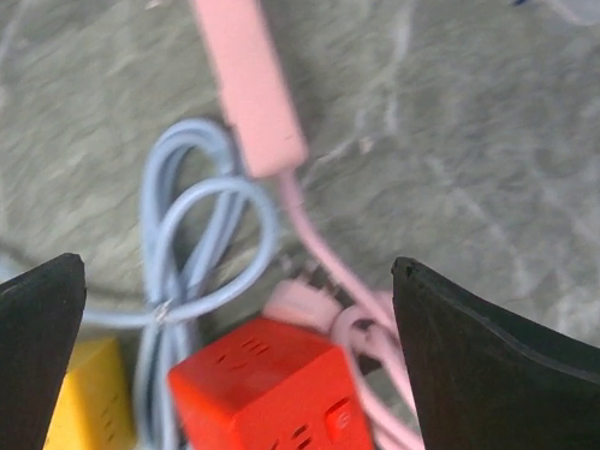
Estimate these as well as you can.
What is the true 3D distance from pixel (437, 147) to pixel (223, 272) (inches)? Approximately 5.0 inches
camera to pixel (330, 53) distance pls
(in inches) Approximately 10.5 inches
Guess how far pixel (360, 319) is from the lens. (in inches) Approximately 9.9 inches
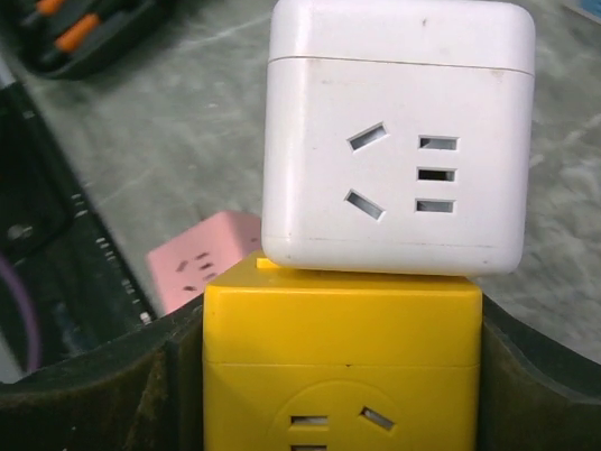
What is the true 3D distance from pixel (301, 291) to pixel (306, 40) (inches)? Approximately 2.0 inches
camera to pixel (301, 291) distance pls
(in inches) Approximately 3.9 inches
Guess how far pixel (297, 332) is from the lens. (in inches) Approximately 3.9 inches
